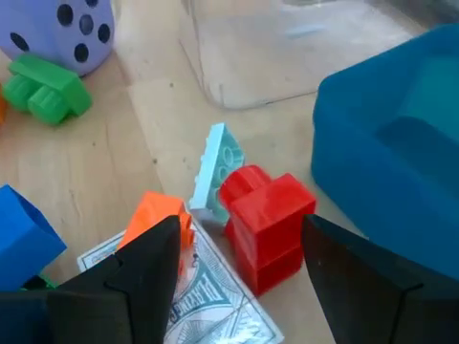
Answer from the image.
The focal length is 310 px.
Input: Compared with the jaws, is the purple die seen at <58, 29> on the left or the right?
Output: left
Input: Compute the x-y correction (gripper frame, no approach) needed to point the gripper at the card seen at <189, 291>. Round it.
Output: 2 cm to the left, then 5 cm down
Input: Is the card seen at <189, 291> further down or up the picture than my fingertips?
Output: down
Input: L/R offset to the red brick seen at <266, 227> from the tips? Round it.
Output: 1 cm to the right
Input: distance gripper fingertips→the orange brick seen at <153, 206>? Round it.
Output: 5 cm
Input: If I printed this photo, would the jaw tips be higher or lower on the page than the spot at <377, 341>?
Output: higher
